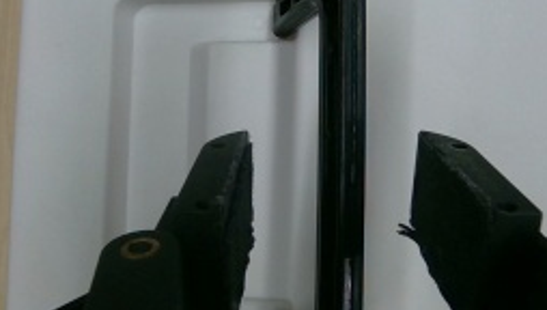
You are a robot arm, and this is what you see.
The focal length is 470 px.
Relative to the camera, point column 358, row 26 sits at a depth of 93mm.
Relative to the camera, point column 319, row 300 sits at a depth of 109mm.
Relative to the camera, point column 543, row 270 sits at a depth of 69mm.
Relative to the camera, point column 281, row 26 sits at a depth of 145mm.
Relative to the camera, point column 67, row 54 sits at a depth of 159mm.
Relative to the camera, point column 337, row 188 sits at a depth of 106mm.
